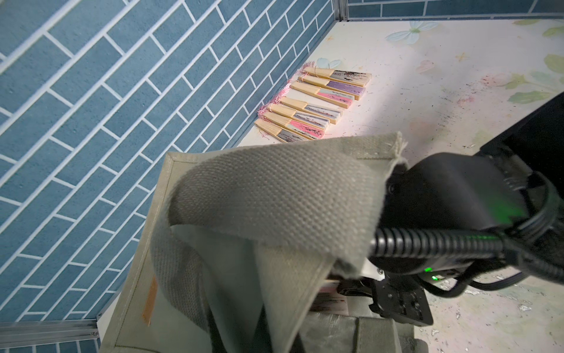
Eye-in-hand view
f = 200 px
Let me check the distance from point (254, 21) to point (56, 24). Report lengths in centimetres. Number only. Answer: 37.6
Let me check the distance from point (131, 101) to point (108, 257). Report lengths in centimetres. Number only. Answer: 36.8
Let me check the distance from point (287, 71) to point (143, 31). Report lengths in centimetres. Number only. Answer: 39.5
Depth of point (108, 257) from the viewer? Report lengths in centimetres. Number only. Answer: 50.3
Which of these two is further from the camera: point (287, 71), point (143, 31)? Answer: point (287, 71)
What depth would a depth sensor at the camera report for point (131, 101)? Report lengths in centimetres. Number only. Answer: 40.0
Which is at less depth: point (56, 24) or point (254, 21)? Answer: point (56, 24)
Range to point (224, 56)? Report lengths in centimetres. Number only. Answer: 48.3
